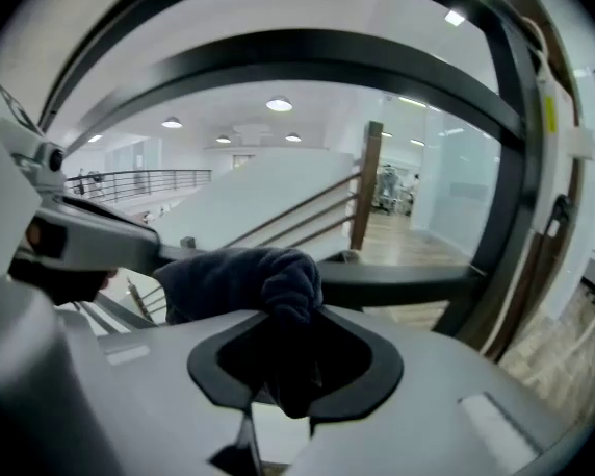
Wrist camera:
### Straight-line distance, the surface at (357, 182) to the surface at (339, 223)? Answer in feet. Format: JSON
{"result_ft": 1.4}

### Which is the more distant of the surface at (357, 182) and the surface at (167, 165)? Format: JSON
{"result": "surface at (167, 165)"}

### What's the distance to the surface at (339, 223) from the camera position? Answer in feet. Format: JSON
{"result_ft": 5.0}

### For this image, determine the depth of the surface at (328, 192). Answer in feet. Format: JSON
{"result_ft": 4.6}

